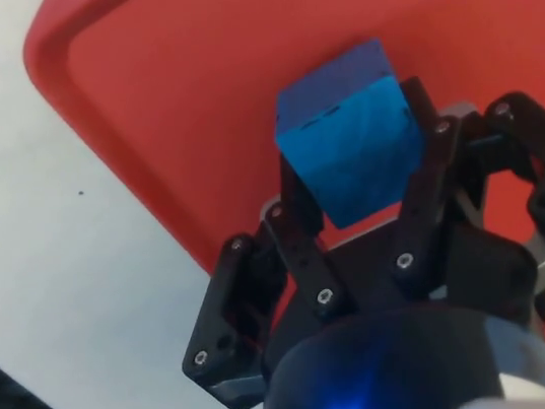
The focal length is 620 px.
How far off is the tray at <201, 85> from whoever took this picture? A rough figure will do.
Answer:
0.30 meters
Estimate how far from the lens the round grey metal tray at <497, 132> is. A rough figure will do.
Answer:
round grey metal tray not found
